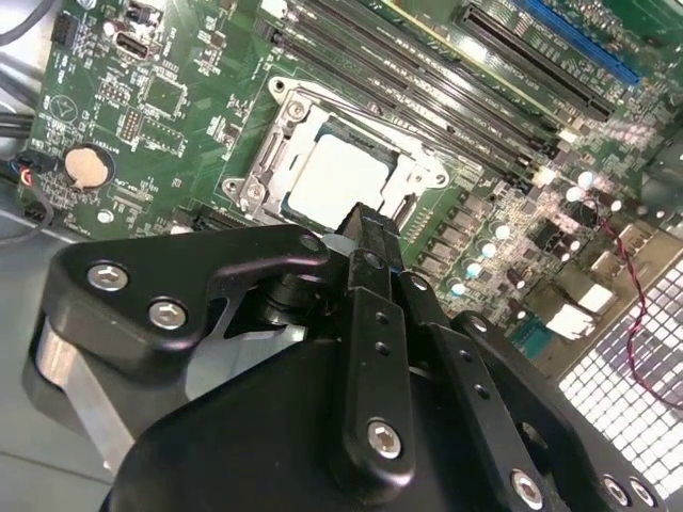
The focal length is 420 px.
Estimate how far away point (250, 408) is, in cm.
6.8
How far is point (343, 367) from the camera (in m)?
0.08
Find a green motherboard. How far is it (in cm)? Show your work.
Location: (523, 98)
Edge pixels: (60, 163), (647, 163)
Size in the image = 647 - 60 = 587 px
Physical size ≈ 31.0 cm
Depth = focal length · physical size / size in the image = 420 · 31.0 / 587 = 22.2 cm
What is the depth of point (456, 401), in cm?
8.2
